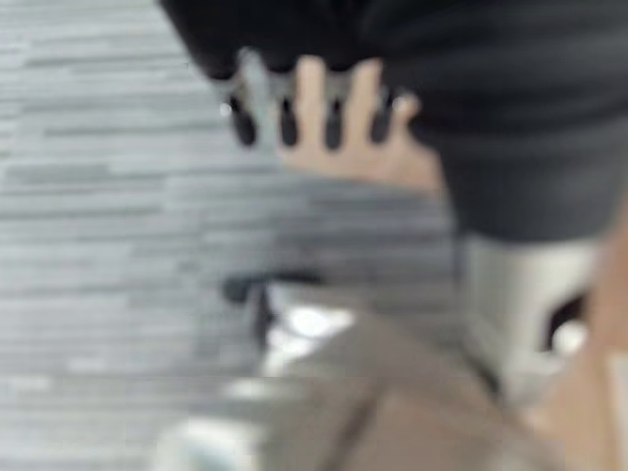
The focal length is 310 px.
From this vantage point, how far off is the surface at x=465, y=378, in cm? 21.6 centimetres.
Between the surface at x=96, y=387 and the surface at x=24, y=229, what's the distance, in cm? 36.5 centimetres.
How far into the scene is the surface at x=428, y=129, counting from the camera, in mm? 122 millimetres.
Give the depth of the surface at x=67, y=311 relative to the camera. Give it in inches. 23.4 inches.
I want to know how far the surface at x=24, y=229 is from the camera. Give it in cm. 63.4 centimetres.
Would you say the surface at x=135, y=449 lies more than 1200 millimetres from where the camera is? No.
